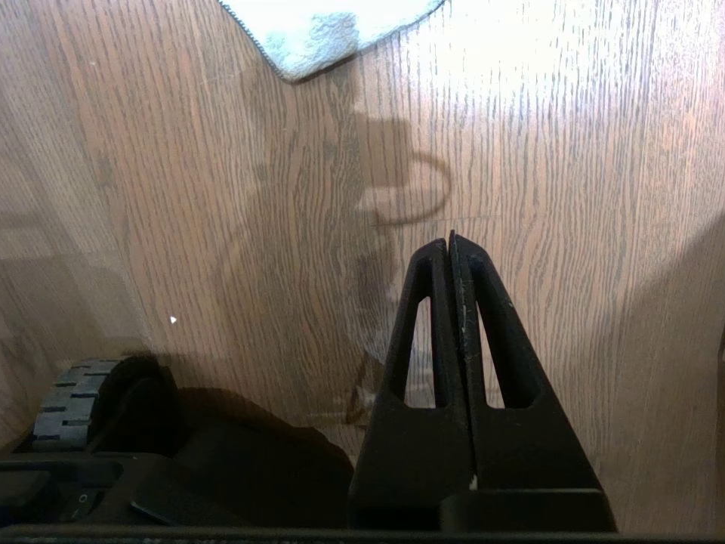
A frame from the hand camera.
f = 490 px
Operator: What distance separates pixel 173,227 from the camera?
Robot: 48.9 centimetres
Operator: Between pixel 225,422 and pixel 657,90, which is further from where the shot was taken?
Robot: pixel 225,422
Operator: How far does the camera sit from pixel 330,500?
Robot: 50.6 centimetres
Operator: Which one is closer to the lens, pixel 189,491 or pixel 469,146, in this image?
Robot: pixel 189,491
Operator: In this picture, how far from the camera is pixel 596,253?
Robot: 45.6 centimetres
Operator: Calculate the distance from pixel 657,90 to pixel 330,500.
Robot: 49.8 centimetres
